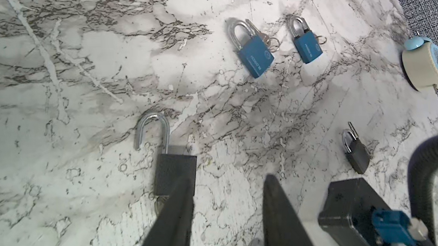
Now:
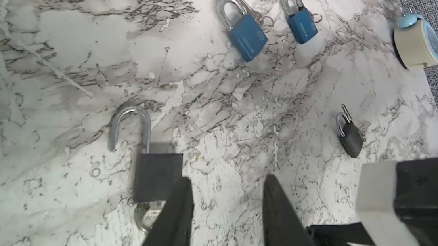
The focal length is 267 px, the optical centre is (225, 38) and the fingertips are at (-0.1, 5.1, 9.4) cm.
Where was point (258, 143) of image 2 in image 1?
[265, 153]
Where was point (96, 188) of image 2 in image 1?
[123, 181]
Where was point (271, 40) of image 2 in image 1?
[278, 59]
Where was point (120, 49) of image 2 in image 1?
[145, 64]
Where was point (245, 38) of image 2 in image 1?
[253, 57]
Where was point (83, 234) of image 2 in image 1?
[111, 219]
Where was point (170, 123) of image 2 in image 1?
[186, 130]
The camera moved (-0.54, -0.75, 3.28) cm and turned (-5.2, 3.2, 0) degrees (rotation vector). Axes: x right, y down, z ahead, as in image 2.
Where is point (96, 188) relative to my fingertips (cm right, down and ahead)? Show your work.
In image 1: (123, 181)
Lens distortion: small
Corrected for the turn = (123, 181) rotated by (5.2, -3.2, 0) degrees = (110, 154)
Disparity in y = 154 - 188 = -34 px
Pixels from centre = 154 - 38 = 116 px
Depth = (focal length * move down - pixels from centre * move ahead) / disparity = (267 * (-0.75) - 116 * 3.28) / (-34) = (-200.25 - 380.48) / (-34) = -580.73 / (-34) = 17.1 cm
Right of the camera ~ -8.4 cm
Down from the camera ~ 9.0 cm
From the fingertips = (right, down, depth) - fingertips = (-8.4, 9.0, 17.1) - (-0.1, 5.1, 9.4) = (-8.3, 3.9, 7.7) cm
Would the fingertips close on that exact spot? no
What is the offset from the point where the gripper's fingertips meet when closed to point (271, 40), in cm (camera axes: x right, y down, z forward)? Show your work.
In image 1: (278, 59)
Lens distortion: small
Corrected for the turn = (278, 59) rotated by (5.2, -3.2, 0) degrees = (263, 35)
Disparity in x = 263 - 271 = -8 px, too small to triangulate
Estimated depth ~ 30.7 cm
Right of the camera = (x - centre x) * depth / focal length = (271 - 225) * 30.7 / 267 = 5.3 cm
Down from the camera = (y - centre y) * depth / focal length = (40 - 38) * 30.7 / 267 = 0.2 cm
From the fingertips = (right, down, depth) - fingertips = (5.3, 0.2, 30.7) - (-0.1, 5.1, 9.4) = (5.4, -4.9, 21.3) cm
Would the fingertips close on that exact spot? no
